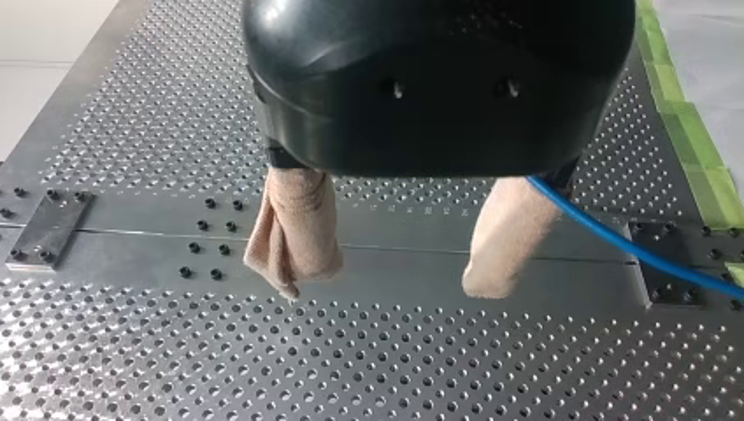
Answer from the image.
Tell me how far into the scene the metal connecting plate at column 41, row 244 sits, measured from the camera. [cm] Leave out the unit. 54.1
